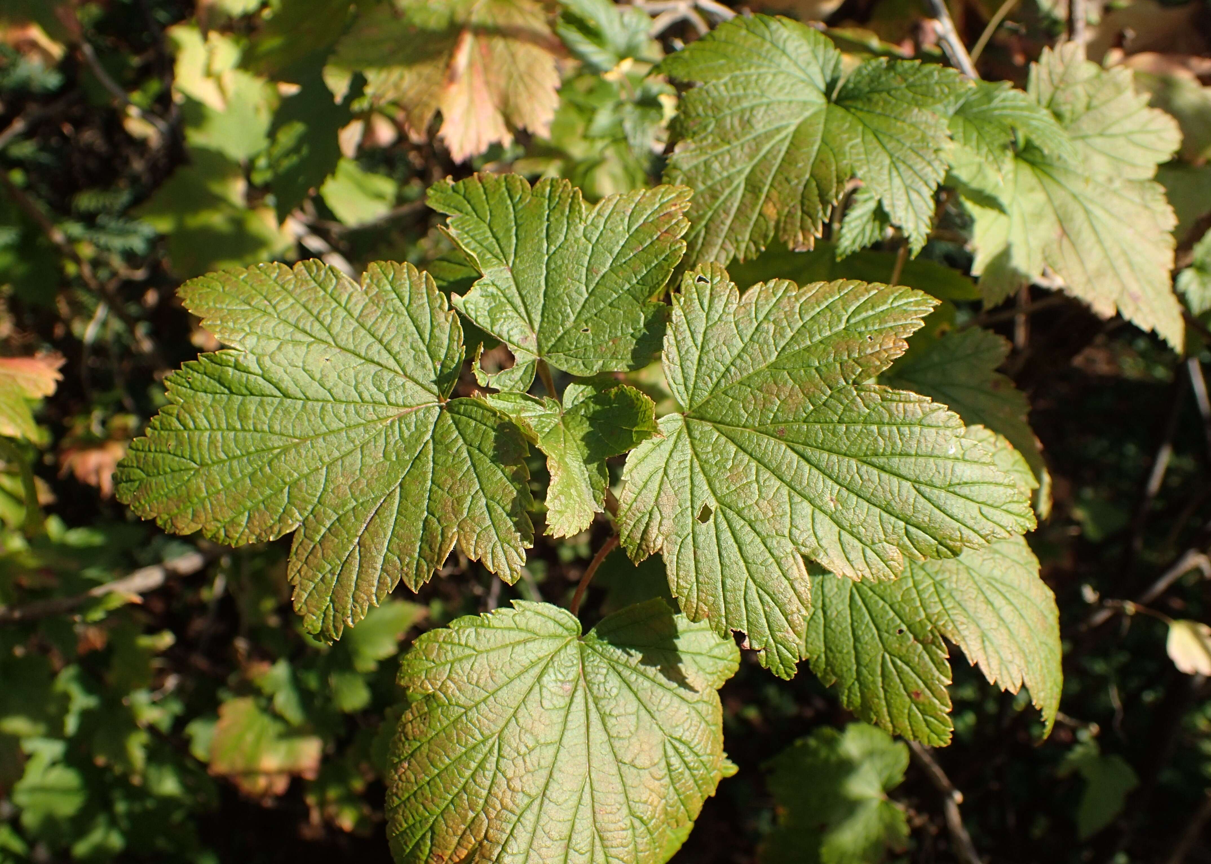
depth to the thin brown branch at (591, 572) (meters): 0.19
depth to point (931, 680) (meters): 0.19
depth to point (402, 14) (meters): 0.26
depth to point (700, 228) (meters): 0.20
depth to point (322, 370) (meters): 0.18
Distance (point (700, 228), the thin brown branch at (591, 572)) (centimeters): 7
